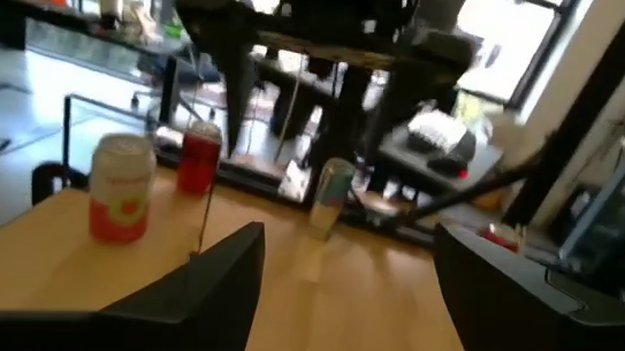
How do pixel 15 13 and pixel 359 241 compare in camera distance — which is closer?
pixel 359 241

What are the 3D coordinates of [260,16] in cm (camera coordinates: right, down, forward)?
(-3.1, -9.5, 22.2)

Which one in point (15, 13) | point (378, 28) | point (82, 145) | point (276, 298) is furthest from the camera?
point (82, 145)

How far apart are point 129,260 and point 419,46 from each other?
1.284 ft

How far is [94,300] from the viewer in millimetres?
368

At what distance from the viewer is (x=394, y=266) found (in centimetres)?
65.2

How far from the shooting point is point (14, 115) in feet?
8.073

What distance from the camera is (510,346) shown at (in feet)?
0.233

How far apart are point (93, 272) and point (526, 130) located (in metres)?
3.560

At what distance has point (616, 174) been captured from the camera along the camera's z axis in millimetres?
2644

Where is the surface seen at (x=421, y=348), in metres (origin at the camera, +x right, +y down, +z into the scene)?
(0.148, 0.233, 0.503)

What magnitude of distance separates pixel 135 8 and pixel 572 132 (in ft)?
7.869

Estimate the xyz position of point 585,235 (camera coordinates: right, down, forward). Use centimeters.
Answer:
(208.9, 45.8, 282.7)

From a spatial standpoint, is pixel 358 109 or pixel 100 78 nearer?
pixel 358 109

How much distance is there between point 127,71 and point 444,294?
3861mm

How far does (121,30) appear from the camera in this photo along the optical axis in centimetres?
199.7

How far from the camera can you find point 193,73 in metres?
2.873

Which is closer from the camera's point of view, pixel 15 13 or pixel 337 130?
pixel 337 130

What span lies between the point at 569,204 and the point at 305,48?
3602 mm

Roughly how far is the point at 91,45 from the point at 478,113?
11.792 ft

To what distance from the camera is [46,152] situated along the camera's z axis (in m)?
2.216

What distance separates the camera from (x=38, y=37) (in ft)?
11.015

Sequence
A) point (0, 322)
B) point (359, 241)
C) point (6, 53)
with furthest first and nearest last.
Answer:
point (6, 53)
point (359, 241)
point (0, 322)
